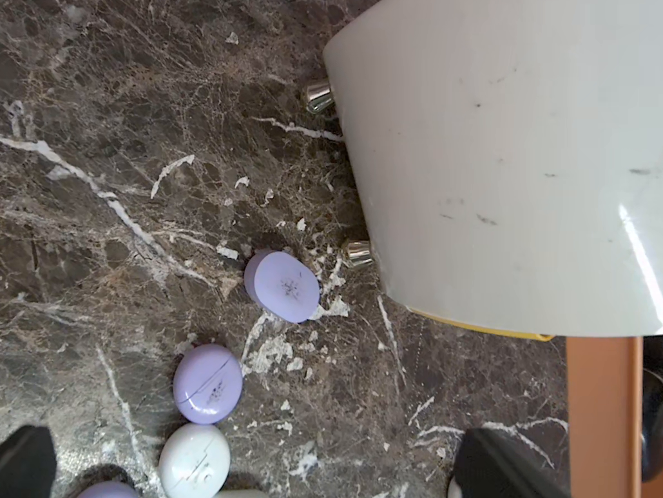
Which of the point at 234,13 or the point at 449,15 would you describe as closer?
the point at 449,15

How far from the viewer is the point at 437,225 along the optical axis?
0.241 metres

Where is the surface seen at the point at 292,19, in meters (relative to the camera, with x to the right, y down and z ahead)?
(-0.033, -0.175, 0.337)

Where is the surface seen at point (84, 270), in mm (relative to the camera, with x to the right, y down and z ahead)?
(-160, 14, 258)

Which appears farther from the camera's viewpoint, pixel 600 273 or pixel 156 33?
pixel 156 33

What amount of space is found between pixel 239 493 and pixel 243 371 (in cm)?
7.8

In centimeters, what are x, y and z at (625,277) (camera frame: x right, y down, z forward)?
(11.5, 0.9, 20.1)

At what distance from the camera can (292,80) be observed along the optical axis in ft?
1.119

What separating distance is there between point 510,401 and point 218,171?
400mm

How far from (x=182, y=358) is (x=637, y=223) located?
10.31 inches

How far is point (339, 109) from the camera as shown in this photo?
29.1cm

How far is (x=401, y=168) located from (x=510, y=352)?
342 millimetres

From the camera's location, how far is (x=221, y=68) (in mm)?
305

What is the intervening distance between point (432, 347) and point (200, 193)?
26.9 centimetres

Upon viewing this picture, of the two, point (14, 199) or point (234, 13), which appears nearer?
point (14, 199)

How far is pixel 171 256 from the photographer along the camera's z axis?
29.2cm

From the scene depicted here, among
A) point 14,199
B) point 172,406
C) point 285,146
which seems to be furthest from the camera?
point 285,146

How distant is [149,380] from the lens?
0.288 metres

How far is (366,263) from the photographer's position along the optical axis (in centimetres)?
36.6

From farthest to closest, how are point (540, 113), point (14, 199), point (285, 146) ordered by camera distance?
1. point (285, 146)
2. point (14, 199)
3. point (540, 113)

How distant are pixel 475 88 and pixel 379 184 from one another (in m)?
0.082

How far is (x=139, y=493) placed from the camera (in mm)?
290

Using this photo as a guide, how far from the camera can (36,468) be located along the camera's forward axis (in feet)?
0.275
